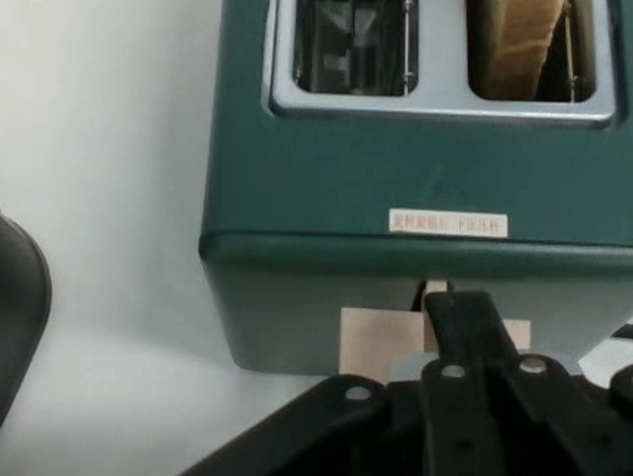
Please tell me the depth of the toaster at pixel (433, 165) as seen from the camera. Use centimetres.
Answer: 23.4
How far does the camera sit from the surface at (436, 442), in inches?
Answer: 4.8
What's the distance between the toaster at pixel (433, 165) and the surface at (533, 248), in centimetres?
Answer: 3.3
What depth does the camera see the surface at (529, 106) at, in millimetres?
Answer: 240
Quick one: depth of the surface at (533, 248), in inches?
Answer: 8.9
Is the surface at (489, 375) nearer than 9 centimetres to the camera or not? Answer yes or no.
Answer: No.
